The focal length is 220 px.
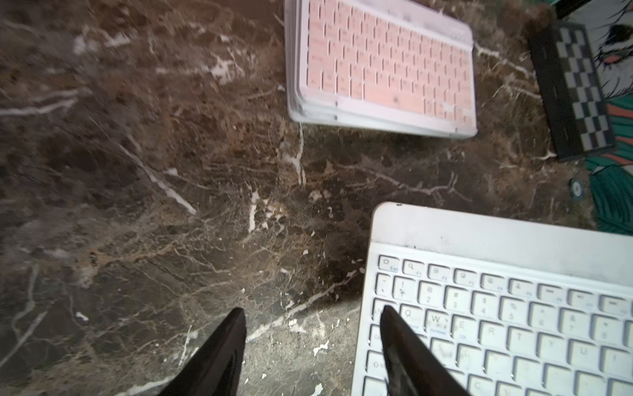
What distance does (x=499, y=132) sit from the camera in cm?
38.3

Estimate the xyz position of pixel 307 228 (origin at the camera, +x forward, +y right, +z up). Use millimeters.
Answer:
(247, -4, -38)

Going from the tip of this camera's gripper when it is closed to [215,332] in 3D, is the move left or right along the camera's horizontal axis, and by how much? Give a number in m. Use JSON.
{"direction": "left", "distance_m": 0.034}

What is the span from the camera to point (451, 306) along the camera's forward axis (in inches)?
5.90

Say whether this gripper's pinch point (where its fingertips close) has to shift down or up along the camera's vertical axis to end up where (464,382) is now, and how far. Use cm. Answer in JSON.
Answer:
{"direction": "down", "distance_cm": 6.9}

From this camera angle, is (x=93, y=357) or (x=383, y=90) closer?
(x=93, y=357)

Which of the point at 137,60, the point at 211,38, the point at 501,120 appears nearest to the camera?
the point at 137,60

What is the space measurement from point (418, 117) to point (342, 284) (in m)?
0.203

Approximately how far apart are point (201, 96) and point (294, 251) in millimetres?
178

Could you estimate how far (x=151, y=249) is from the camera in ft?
0.645

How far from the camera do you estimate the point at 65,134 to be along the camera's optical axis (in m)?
0.186

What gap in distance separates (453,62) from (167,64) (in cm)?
33.2

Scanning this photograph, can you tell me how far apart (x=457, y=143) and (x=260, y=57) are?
12.11 inches

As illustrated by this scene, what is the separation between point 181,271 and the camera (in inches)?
7.98

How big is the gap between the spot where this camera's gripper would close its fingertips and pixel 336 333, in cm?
17.8

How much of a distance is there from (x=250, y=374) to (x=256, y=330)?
37 mm

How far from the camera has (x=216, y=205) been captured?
21.9 cm

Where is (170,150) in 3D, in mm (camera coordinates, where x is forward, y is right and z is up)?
(211, -133, 37)

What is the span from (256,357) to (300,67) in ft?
0.868

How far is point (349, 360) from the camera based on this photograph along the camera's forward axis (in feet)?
0.808

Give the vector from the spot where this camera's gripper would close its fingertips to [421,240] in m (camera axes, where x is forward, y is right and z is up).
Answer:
(0.056, 0.075, 0.020)

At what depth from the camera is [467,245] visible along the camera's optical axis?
150 mm

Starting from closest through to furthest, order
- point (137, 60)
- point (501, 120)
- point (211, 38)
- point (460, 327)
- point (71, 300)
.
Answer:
point (460, 327) < point (71, 300) < point (137, 60) < point (211, 38) < point (501, 120)

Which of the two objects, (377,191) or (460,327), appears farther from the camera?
(377,191)

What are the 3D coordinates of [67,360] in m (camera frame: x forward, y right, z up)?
(0.171, -0.188, -0.121)

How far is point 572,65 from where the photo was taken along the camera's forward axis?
0.418 metres
